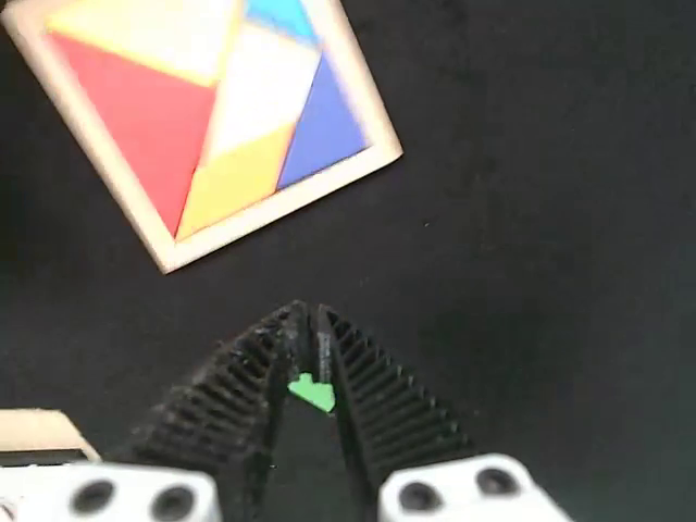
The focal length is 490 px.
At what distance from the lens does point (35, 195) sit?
20.8cm

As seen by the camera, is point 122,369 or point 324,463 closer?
point 122,369

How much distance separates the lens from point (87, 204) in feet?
0.700

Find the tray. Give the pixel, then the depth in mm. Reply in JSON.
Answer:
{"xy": [272, 218], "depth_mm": 226}

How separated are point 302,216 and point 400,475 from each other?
6.60 inches

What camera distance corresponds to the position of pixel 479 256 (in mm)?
255

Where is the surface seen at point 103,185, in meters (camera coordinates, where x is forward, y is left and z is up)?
(0.213, 0.102, 0.029)

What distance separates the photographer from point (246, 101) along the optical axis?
0.214 m

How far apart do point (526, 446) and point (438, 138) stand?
185 mm

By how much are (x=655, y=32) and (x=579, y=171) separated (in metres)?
0.077

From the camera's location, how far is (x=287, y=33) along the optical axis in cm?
21.0

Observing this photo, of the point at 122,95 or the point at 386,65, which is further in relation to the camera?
the point at 386,65

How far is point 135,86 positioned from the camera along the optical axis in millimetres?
204

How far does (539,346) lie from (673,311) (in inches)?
3.37

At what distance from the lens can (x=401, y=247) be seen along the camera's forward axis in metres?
0.246

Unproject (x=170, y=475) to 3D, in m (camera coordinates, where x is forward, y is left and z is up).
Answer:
(0.075, 0.026, -0.033)

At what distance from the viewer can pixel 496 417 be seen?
27.9 cm

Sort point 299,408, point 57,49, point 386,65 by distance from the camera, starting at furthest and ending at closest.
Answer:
point 299,408 > point 386,65 > point 57,49
